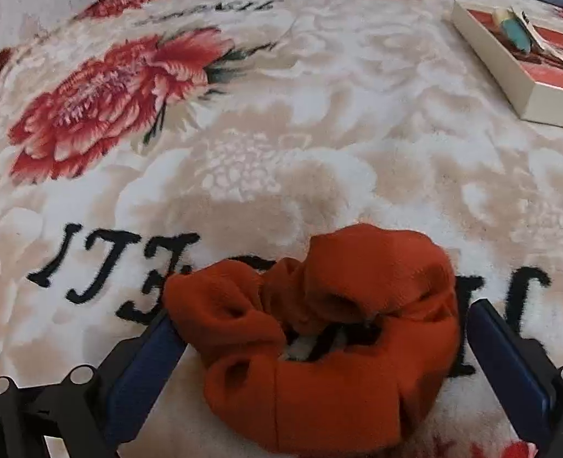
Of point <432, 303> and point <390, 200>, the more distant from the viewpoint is point <390, 200>.
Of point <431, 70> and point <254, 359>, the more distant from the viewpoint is point <431, 70>.
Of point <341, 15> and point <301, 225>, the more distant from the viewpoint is point <341, 15>.
